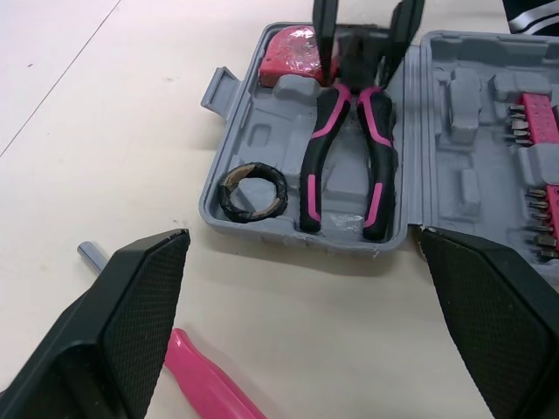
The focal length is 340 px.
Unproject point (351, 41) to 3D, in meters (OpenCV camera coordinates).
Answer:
(0.047, -0.107, 0.220)

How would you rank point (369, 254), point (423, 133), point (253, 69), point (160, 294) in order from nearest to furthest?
point (160, 294) → point (369, 254) → point (423, 133) → point (253, 69)

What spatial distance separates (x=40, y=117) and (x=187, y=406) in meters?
0.288

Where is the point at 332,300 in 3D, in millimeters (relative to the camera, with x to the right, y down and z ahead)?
(30, 51, 192)

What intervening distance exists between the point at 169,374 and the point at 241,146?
0.491ft

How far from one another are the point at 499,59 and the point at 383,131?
0.137 metres

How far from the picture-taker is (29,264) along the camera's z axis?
231 mm

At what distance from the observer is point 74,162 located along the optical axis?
0.907 ft

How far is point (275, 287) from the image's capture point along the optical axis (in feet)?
0.657

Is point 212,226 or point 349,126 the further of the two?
point 349,126

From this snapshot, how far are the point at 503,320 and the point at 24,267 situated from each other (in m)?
0.270

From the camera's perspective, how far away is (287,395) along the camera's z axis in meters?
0.171

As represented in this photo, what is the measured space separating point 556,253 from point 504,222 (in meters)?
0.029

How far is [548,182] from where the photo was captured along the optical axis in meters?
0.195

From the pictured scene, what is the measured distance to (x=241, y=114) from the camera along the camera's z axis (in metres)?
0.251

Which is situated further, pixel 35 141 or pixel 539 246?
pixel 35 141

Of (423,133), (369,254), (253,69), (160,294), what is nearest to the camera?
(160,294)

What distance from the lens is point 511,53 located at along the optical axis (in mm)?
259

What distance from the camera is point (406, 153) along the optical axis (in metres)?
0.220

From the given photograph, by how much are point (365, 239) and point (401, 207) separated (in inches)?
1.11

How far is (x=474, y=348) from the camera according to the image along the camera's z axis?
2.96 inches

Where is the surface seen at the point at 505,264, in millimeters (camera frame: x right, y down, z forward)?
(45, 11, 68)

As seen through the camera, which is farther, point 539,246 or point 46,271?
point 46,271
